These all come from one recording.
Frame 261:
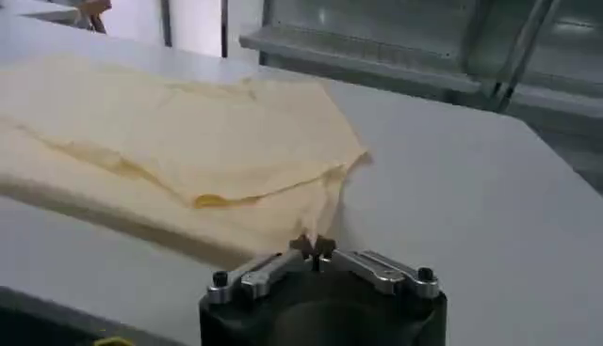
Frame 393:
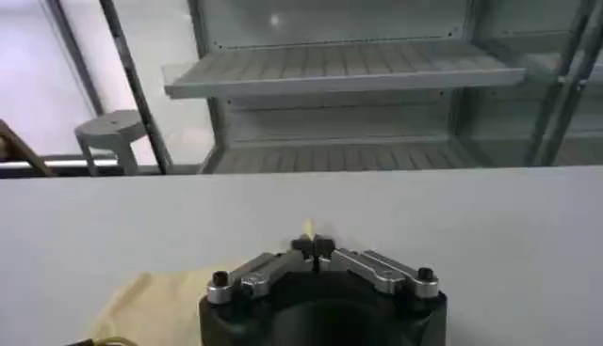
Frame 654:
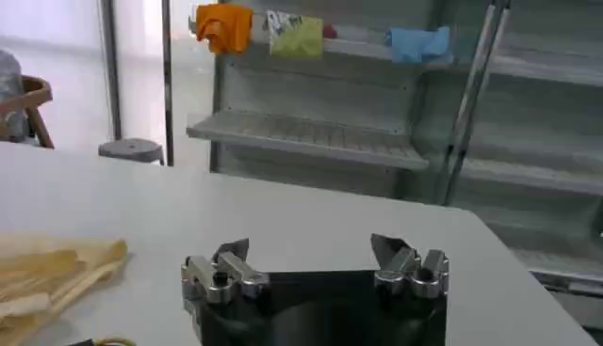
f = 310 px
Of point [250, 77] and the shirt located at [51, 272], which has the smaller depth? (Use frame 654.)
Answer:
The shirt located at [51, 272].
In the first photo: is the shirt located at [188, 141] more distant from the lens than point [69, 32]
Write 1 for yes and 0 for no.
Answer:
0
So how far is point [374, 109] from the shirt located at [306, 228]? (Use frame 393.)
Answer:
Around 100.8 centimeters.
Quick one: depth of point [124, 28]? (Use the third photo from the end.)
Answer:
Around 194.8 centimeters.
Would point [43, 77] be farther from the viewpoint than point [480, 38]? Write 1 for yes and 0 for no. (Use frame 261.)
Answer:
0
